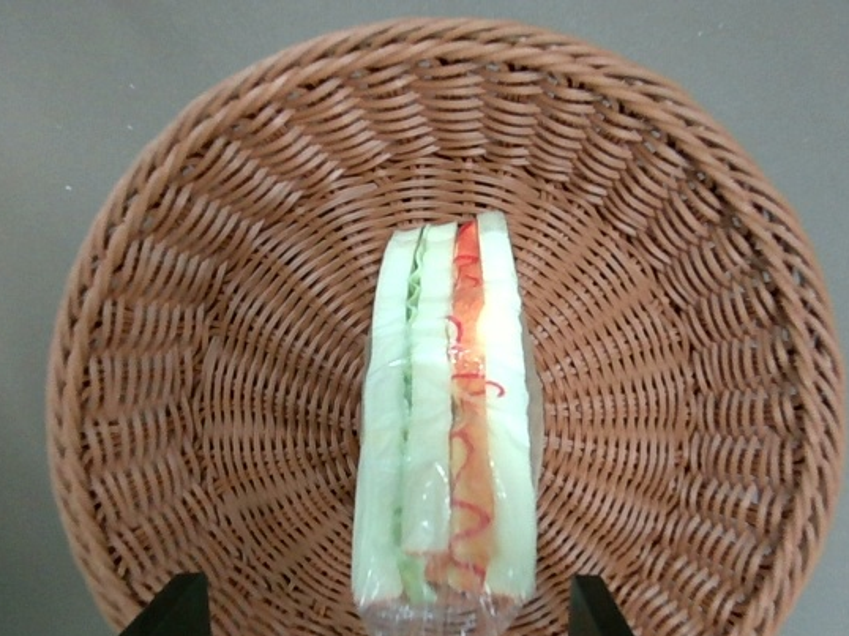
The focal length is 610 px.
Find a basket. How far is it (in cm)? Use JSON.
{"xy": [209, 340], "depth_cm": 26.7}
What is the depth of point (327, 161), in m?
0.249
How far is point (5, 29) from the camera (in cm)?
26.5
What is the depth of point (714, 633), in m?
0.236
